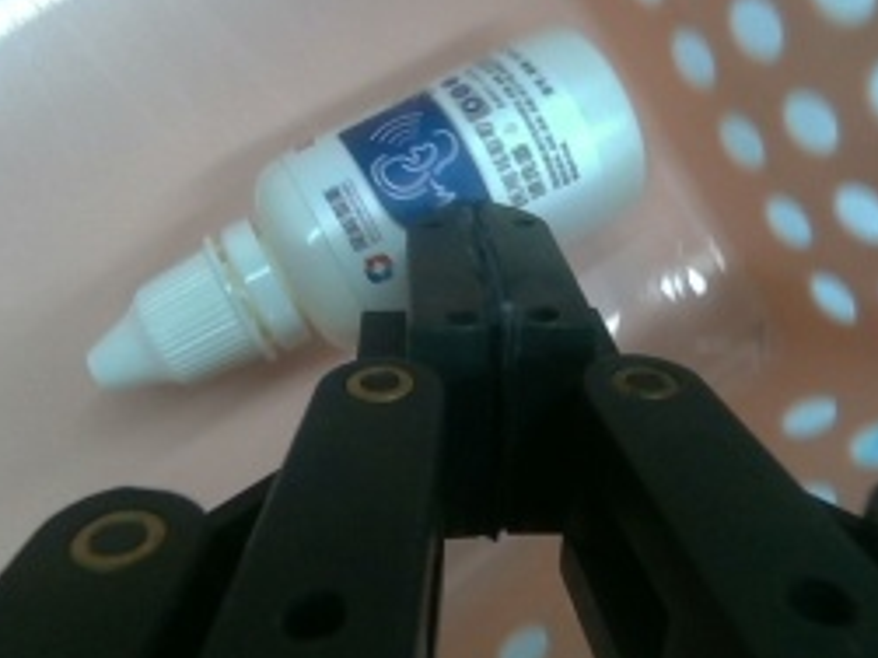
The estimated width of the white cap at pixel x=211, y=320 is 1.6 cm.
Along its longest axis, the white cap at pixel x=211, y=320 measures 3.3 cm.
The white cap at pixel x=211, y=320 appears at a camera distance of 11.4 cm.
